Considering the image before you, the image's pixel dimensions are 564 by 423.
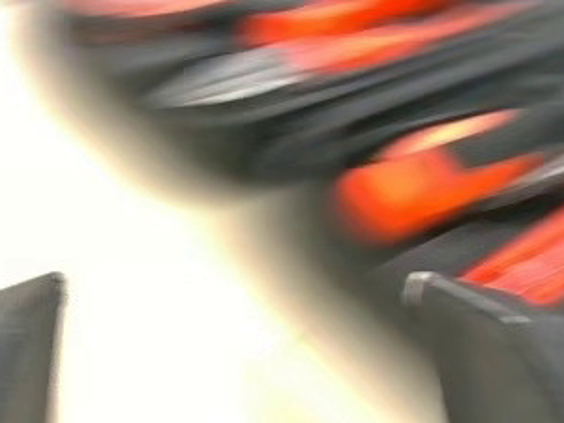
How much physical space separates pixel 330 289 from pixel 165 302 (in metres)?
0.041

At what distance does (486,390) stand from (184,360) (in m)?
0.086

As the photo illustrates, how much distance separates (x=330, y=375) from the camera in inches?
6.34

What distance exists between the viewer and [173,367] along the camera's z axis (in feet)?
0.515

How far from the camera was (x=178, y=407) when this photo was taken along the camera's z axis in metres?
0.149

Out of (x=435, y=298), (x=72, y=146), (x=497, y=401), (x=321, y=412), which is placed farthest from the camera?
(x=72, y=146)

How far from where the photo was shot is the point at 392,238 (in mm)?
179

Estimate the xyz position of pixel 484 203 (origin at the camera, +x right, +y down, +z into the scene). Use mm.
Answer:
(49, -2, 190)

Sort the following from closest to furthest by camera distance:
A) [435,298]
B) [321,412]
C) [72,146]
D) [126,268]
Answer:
[435,298]
[321,412]
[126,268]
[72,146]

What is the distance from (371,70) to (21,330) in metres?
0.173

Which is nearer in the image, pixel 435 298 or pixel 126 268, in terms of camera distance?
pixel 435 298

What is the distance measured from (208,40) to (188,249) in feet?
0.280

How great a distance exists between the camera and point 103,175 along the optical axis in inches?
8.52

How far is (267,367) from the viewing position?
0.160m

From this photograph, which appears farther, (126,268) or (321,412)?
(126,268)

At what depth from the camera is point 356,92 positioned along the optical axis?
0.220 meters

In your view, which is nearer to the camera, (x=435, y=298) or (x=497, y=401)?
(x=497, y=401)

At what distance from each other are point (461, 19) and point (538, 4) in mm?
41

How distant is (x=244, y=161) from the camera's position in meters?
0.195

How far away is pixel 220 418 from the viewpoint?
14.8 centimetres

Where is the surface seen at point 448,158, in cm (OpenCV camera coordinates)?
(4.3, -1.4, 20.1)

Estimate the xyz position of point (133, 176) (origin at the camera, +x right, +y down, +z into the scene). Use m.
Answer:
(-0.044, -0.010, 0.217)

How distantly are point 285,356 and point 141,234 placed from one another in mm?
55
